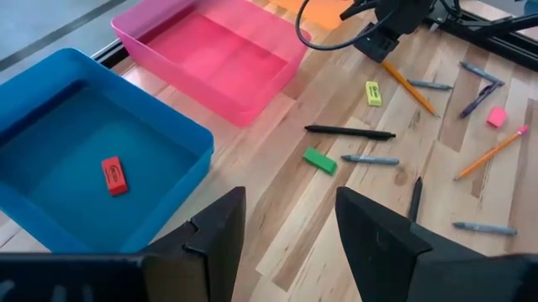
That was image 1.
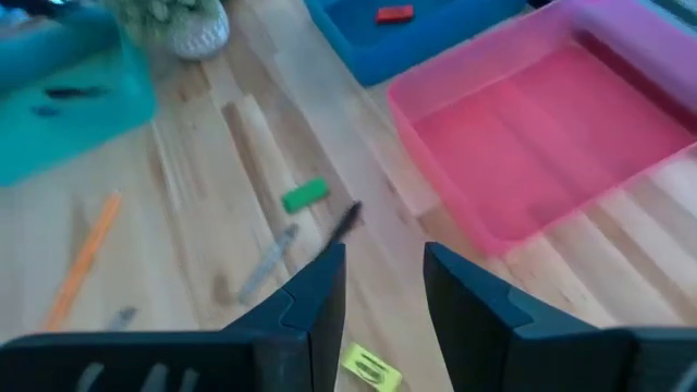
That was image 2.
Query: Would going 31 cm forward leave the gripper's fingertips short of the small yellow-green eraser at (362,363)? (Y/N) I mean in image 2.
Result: N
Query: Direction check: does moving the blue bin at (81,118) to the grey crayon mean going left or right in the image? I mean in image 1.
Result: right
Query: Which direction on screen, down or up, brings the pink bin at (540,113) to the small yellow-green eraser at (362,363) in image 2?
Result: down
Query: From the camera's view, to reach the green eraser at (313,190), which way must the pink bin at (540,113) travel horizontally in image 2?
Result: left
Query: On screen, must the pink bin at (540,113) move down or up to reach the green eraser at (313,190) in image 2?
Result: down
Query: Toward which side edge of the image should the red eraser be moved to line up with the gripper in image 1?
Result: right
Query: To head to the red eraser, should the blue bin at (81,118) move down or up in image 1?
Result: down
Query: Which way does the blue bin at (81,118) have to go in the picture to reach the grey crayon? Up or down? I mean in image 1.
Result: down
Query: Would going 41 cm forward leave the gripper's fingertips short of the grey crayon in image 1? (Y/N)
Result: N
